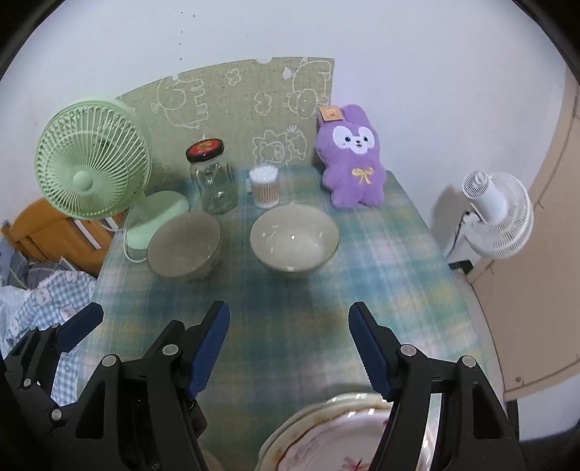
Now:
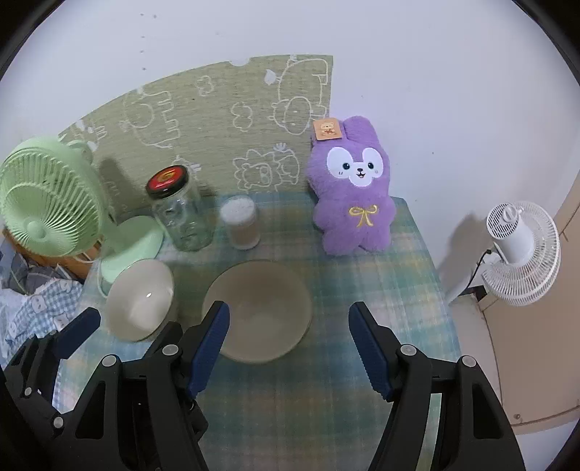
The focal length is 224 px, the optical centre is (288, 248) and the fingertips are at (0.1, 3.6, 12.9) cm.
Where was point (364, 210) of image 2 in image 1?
[363, 171]
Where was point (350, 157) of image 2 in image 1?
[350, 133]
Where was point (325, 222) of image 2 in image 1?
[334, 182]
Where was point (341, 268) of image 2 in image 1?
[349, 216]
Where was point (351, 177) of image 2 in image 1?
[351, 147]
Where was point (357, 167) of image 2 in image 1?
[356, 140]
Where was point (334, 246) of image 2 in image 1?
[342, 199]
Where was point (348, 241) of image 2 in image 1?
[352, 195]
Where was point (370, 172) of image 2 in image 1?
[365, 143]
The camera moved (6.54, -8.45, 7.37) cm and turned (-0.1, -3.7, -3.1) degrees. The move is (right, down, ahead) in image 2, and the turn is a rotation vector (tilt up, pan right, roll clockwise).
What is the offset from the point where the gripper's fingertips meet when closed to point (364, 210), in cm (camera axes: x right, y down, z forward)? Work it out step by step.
Match in image 1: (363, 171)
Lens distortion: too large to triangulate
Depth ~ 30.7 cm
Right of the camera ~ 11.0 cm
Down from the camera ~ -5.5 cm
From the fingertips = (right, down, depth) - fingertips = (11.0, -5.5, 30.7) - (0.1, 3.6, 12.9) = (10.9, -9.1, 17.8) cm
Between the fingers? no
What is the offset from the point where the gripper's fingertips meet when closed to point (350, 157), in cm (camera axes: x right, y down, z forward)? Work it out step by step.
Match in image 1: (350, 133)
Lens distortion: too large to triangulate
Depth ~ 29.6 cm
Right of the camera ~ 8.9 cm
Down from the camera ~ -13.2 cm
From the fingertips = (right, down, depth) - fingertips = (8.9, -13.2, 29.6) - (0.1, 3.6, 12.9) = (8.8, -16.8, 16.7) cm
Between the fingers? no
